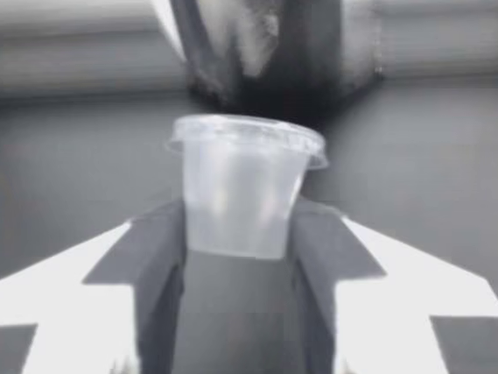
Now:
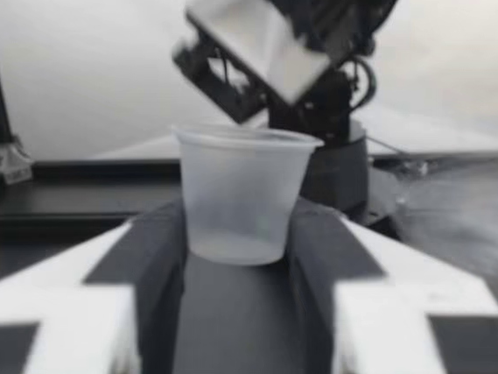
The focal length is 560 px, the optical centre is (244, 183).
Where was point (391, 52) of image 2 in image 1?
out of view
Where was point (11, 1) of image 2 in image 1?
out of view
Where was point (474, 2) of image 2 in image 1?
out of view
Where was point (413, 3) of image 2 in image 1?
out of view
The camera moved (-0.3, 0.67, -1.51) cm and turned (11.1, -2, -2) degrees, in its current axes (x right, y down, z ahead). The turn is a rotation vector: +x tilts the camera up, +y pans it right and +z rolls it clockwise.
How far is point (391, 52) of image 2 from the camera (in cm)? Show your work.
Same point in image 1: out of view, so can't triangulate
Depth by eye ≈ 83.6 cm
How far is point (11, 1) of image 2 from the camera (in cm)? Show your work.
Same point in image 1: out of view, so can't triangulate
Depth by eye ≈ 81.4 cm
